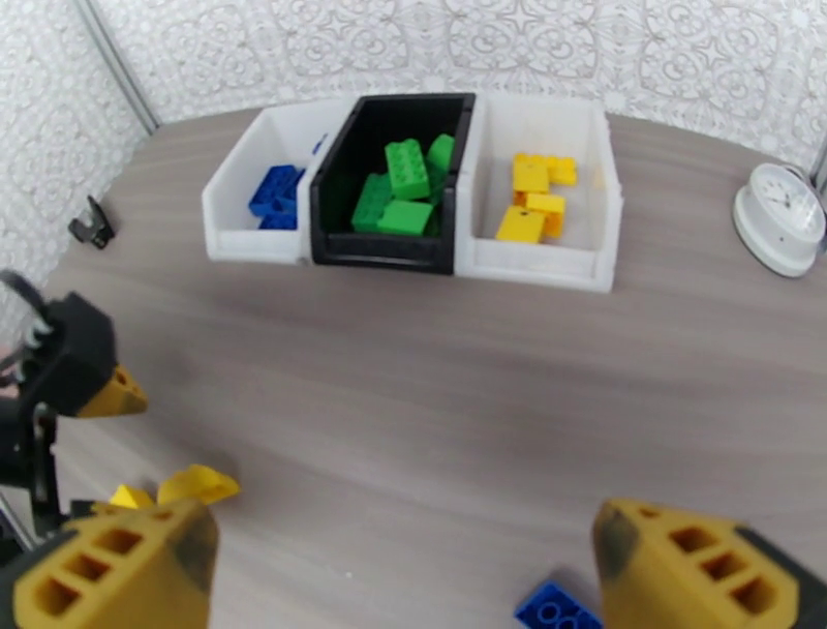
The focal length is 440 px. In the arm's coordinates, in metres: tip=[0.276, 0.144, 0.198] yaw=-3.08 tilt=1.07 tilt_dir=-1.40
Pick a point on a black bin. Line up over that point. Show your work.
Black bin: pixel (383, 253)
Where the gripper would land: (472, 551)
Error right in the image ≈ -0.053 m
Error up in the image ≈ 0.219 m
Image right, in the arm's axes = (cos(yaw), sin(yaw)) = (cos(-3.08), sin(-3.08)) = (-0.998, -0.062)
Image up, in the arm's axes = (-sin(yaw), cos(yaw)) = (0.062, -0.998)
Move = error right * image right + error up * image up = -0.053 * (-0.998, -0.062) + 0.219 * (0.062, -0.998) = (0.066, -0.215) m
New position = tip + move = (0.276, 0.144) + (0.066, -0.215) = (0.342, -0.071) m
Distance to move = sqrt(0.066^2 + (-0.215)^2) = 0.225 m
Lined up to begin with (within 0.02 m)? 0.225 >= 0.02, so no
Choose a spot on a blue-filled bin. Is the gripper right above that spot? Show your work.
Blue-filled bin: pixel (253, 243)
Where the gripper would land: (472, 551)
Error right in the image ≈ -0.173 m
Error up in the image ≈ 0.250 m
Image right, in the arm's axes = (cos(yaw), sin(yaw)) = (cos(-3.08), sin(-3.08)) = (-0.998, -0.062)
Image up, in the arm's axes = (-sin(yaw), cos(yaw)) = (0.062, -0.998)
Move = error right * image right + error up * image up = -0.173 * (-0.998, -0.062) + 0.250 * (0.062, -0.998) = (0.188, -0.239) m
New position = tip + move = (0.276, 0.144) + (0.188, -0.239) = (0.464, -0.095) m
Distance to move = sqrt(0.188^2 + (-0.239)^2) = 0.304 m
Lined up (within 0.02 m)? 0.304 >= 0.02, so no
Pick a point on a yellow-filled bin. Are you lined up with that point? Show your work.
Yellow-filled bin: pixel (532, 271)
Where the gripper would land: (472, 551)
Error right in the image ≈ 0.060 m
Error up in the image ≈ 0.187 m
Image right, in the arm's axes = (cos(yaw), sin(yaw)) = (cos(-3.08), sin(-3.08)) = (-0.998, -0.062)
Image up, in the arm's axes = (-sin(yaw), cos(yaw)) = (0.062, -0.998)
Move = error right * image right + error up * image up = 0.060 * (-0.998, -0.062) + 0.187 * (0.062, -0.998) = (-0.048, -0.190) m
New position = tip + move = (0.276, 0.144) + (-0.048, -0.190) = (0.228, -0.046) m
Distance to move = sqrt((-0.048)^2 + (-0.190)^2) = 0.196 m
Lined up (within 0.02 m)? 0.196 >= 0.02, so no
